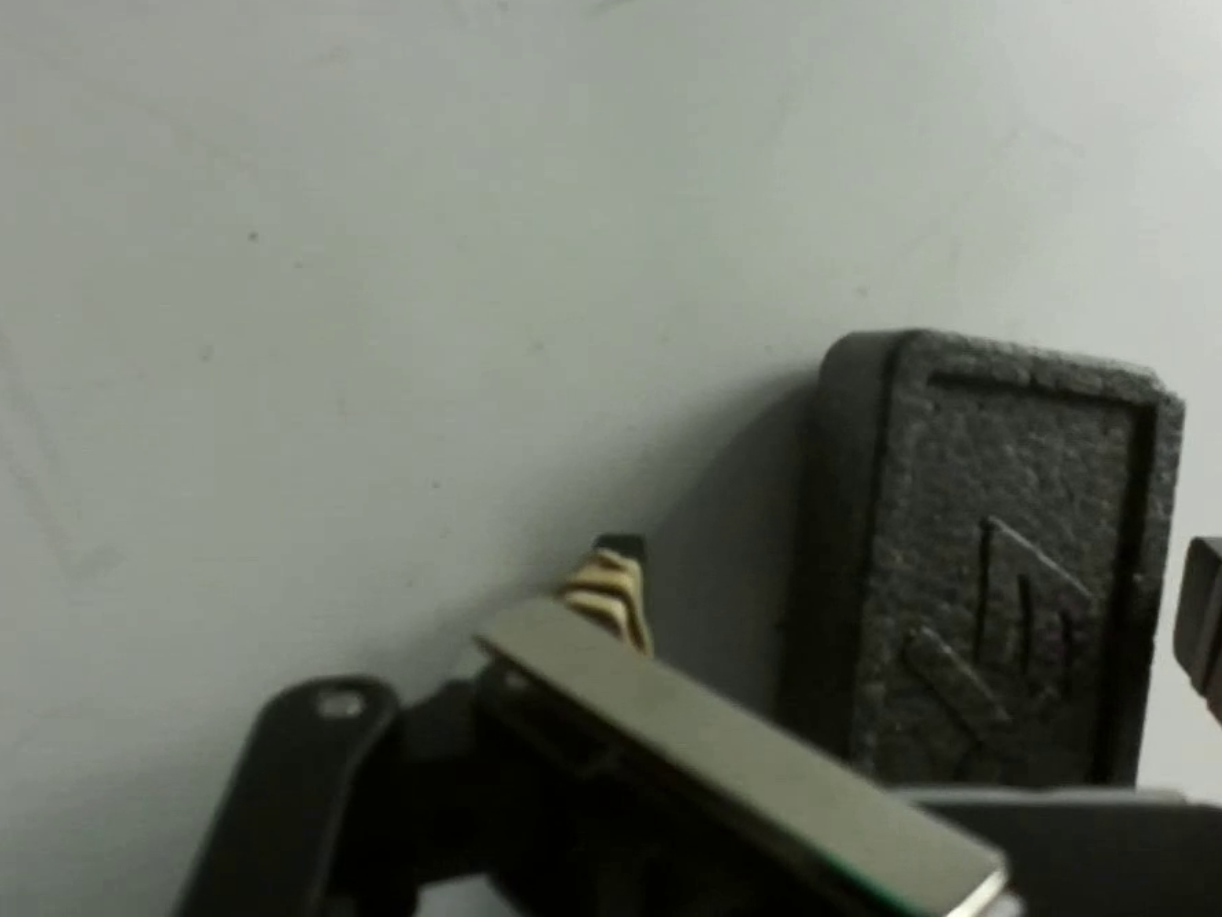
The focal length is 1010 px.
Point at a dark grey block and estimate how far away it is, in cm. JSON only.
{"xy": [991, 447], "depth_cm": 14.7}
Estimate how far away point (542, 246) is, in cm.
16.1
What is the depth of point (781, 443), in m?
0.172
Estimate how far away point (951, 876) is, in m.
0.071
